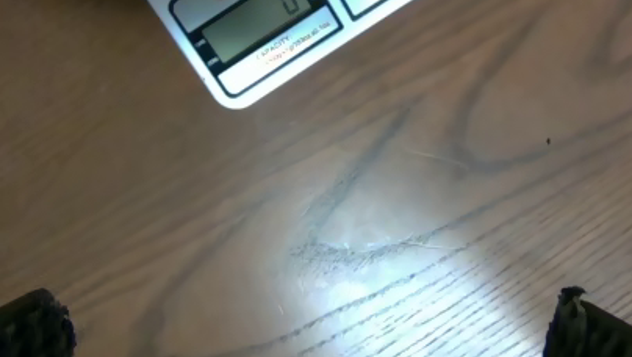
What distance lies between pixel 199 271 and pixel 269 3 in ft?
0.481

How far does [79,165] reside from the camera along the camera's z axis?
0.266 metres

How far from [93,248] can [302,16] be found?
165 millimetres

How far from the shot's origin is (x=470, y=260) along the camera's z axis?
11.54 inches

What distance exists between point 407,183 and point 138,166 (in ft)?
0.477

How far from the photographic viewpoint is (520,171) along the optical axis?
11.29 inches

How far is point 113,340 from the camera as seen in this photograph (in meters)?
0.283

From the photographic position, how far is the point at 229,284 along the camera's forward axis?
0.283 m

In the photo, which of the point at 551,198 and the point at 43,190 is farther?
the point at 551,198

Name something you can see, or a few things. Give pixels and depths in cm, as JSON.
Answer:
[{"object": "scale", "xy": [310, 16], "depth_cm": 24.7}]

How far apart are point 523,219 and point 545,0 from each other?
122 millimetres

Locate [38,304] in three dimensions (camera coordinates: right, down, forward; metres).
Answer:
(-0.047, 0.021, 0.086)

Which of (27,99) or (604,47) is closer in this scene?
(27,99)

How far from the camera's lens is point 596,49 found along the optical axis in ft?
0.915

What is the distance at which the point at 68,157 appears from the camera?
10.41 inches

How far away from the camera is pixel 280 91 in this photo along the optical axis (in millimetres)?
268

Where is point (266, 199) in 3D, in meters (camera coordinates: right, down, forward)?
(-0.027, 0.011, 0.277)
